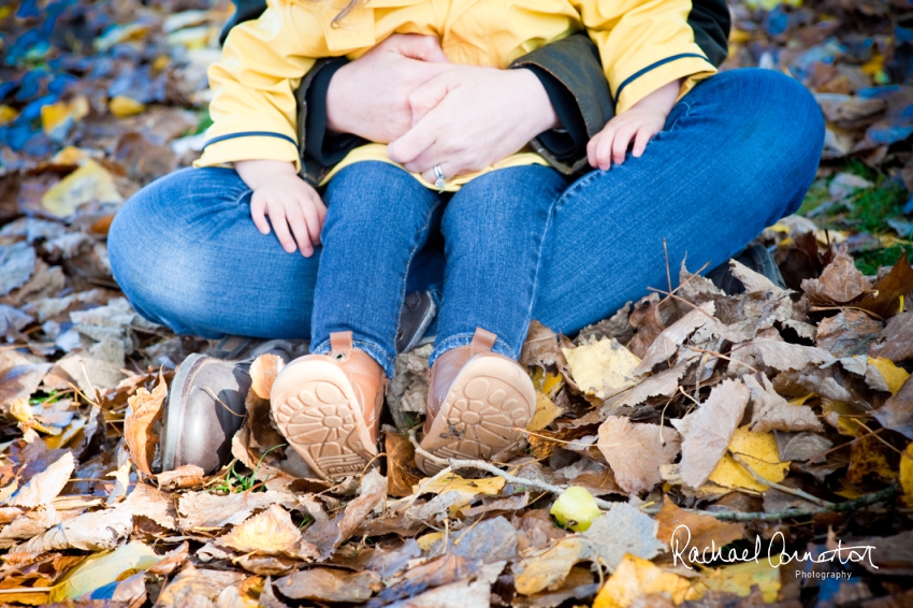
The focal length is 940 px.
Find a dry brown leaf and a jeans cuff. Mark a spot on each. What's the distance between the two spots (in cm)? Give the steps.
Dry brown leaf: at (226, 507), depth ≈ 81.7 cm
Jeans cuff: at (466, 342), depth ≈ 83.7 cm
Gap in the image plane ≈ 25.3 cm
Depth gap = 83.7 - 81.7 = 2.0 cm
Straight-line distance = √(gap in the image plane² + depth gap²) = √(25.3² + 2.0²) = 25.4 cm
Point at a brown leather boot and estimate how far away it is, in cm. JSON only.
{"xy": [331, 407], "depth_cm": 78.3}
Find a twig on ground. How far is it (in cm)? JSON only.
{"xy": [803, 511], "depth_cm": 70.3}
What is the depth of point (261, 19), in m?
1.030
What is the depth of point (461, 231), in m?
0.902
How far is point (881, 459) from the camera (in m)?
0.723
